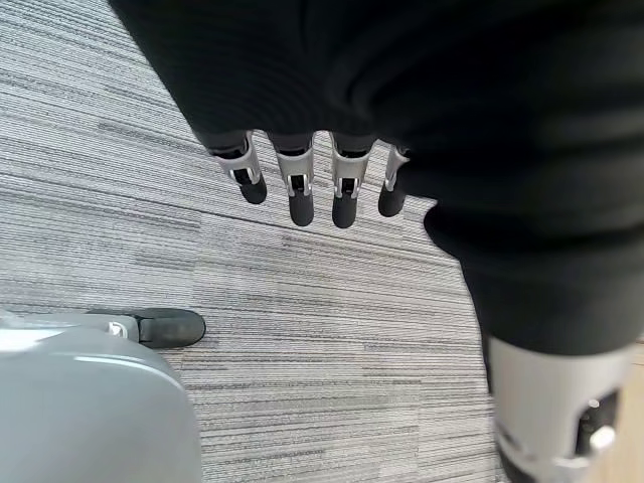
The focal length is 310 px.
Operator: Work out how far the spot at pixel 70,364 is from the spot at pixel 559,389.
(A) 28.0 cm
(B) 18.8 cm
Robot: B
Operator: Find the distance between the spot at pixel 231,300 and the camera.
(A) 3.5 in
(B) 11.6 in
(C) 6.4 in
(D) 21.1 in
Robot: D
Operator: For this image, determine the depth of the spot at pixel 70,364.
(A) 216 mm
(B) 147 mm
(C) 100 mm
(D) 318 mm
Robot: B
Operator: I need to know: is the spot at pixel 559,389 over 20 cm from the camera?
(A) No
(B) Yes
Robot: A
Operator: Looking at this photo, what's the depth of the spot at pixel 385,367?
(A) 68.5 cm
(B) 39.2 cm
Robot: A
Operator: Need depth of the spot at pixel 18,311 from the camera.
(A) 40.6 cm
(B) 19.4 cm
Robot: A
